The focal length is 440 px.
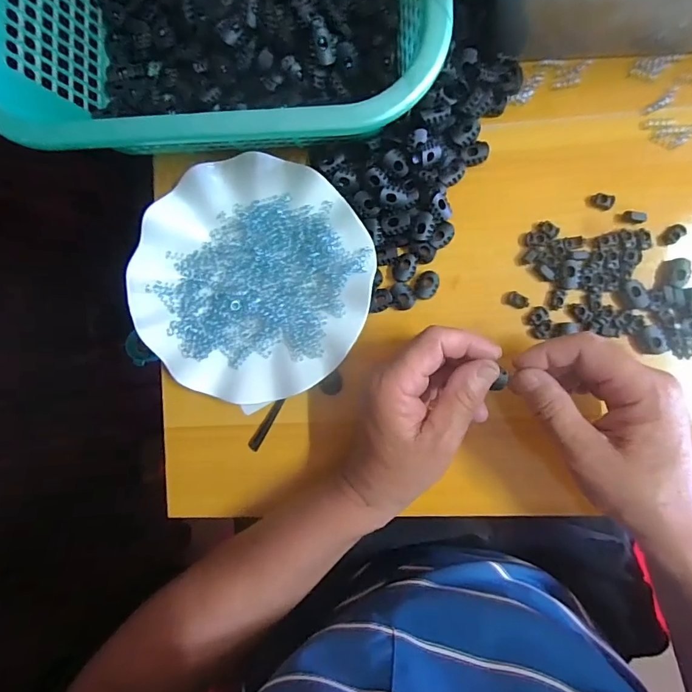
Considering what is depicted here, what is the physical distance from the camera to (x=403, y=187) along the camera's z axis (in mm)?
325

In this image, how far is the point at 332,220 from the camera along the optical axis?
12.99 inches

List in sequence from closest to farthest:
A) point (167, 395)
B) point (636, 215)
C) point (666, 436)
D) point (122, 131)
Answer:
1. point (666, 436)
2. point (122, 131)
3. point (636, 215)
4. point (167, 395)

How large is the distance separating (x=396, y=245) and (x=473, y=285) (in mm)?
67

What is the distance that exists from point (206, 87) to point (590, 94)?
0.29m

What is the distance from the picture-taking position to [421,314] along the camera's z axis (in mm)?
340

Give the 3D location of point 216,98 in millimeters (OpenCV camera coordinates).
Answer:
(-98, -187, 331)

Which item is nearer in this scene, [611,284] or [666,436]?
[666,436]

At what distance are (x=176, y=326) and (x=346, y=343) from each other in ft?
0.44

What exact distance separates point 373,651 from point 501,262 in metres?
0.28

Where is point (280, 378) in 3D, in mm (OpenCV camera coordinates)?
(-50, 25, 339)

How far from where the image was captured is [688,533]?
0.24 meters

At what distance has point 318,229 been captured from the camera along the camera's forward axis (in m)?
0.33

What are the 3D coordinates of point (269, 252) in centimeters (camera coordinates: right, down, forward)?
(-5.9, -7.3, 34.2)

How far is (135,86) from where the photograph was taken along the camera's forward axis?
0.34 metres

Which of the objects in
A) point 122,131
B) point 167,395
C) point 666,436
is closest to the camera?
point 666,436

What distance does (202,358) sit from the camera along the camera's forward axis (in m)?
0.34

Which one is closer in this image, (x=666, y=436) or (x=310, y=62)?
(x=666, y=436)

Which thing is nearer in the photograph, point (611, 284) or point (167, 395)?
point (611, 284)

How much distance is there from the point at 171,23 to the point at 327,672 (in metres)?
0.46

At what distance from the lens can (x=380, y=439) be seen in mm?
272

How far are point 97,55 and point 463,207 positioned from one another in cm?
31.8

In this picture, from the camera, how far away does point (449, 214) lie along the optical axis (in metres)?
0.33
